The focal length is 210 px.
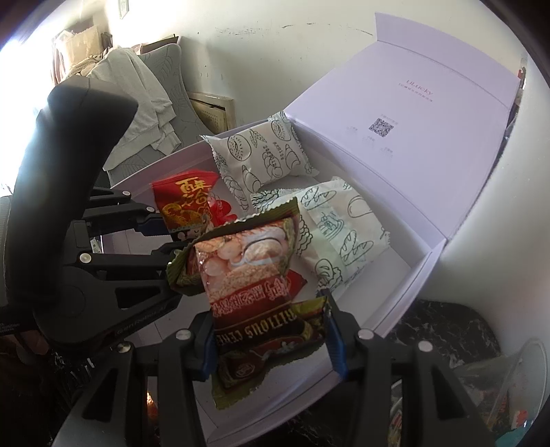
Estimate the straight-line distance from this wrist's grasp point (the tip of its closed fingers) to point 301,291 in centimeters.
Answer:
4.2

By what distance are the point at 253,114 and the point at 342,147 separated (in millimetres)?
565

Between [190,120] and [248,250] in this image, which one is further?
[190,120]

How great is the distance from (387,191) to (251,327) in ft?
0.51

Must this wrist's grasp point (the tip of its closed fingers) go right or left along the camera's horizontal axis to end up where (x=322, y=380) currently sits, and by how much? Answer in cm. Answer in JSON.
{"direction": "right", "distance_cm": 2.6}

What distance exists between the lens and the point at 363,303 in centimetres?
15.7

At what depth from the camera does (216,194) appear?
0.22 metres

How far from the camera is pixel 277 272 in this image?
0.296 feet

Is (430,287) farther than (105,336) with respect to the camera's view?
Yes

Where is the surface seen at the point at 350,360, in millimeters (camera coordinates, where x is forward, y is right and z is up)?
(66, 29, -46)

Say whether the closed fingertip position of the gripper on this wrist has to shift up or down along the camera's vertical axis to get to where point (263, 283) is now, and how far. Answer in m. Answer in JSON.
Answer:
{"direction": "up", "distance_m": 0.018}

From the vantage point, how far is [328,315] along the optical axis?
0.304 feet

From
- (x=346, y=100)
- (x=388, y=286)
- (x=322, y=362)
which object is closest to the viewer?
(x=322, y=362)

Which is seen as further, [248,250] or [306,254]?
[306,254]

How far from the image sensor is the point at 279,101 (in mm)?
514

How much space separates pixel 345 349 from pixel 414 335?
0.13 meters

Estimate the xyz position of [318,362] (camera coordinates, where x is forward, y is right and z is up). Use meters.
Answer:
(0.133, 0.033, -0.091)

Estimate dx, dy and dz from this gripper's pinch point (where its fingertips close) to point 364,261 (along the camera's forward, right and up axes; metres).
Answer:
(0.015, 0.065, 0.019)

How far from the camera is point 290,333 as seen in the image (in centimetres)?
8.8

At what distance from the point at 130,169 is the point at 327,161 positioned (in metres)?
0.67

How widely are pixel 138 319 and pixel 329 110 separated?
0.802ft

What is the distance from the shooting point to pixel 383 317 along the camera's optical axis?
4.63 inches

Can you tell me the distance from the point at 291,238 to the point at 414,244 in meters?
0.13

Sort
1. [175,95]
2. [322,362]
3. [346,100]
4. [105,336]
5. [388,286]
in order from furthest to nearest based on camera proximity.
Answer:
[175,95]
[346,100]
[388,286]
[322,362]
[105,336]

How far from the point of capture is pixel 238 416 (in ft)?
0.36

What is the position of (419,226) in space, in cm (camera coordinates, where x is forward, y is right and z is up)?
(14.7, 12.2, 1.0)

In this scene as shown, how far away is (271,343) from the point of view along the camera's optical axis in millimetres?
87
